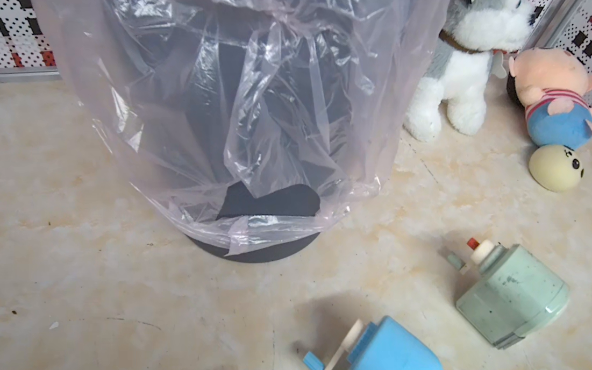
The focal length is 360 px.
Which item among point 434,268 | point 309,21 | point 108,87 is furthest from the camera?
point 434,268

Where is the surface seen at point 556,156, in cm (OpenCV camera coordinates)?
(36.9, -3.7, 49.7)

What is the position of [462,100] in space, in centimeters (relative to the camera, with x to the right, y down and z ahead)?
(24.8, -11.6, 53.1)

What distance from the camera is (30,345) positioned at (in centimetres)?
30.7

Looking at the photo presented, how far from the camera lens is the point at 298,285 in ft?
1.216

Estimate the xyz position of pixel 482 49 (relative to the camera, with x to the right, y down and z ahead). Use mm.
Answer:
(239, -162, 462)

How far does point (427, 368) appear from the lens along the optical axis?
0.255 meters

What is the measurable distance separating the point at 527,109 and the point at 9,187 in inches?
27.22

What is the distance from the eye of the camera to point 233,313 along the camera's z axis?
1.131 ft

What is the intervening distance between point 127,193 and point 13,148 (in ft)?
0.449

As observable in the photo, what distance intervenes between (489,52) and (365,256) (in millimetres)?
309

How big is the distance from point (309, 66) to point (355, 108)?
1.52 inches

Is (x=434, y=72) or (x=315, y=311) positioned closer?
(x=315, y=311)

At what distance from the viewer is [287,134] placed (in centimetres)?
22.0

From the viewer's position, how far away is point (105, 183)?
0.415 m

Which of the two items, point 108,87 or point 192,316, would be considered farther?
point 192,316

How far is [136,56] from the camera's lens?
0.639 ft

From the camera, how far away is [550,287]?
307 mm

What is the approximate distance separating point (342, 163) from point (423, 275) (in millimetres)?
205

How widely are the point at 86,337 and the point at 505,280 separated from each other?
37.3cm

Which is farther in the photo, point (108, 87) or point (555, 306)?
point (555, 306)

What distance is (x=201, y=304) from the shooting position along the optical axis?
1.136ft

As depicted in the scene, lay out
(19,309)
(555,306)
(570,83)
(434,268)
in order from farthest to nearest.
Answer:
(570,83)
(434,268)
(19,309)
(555,306)
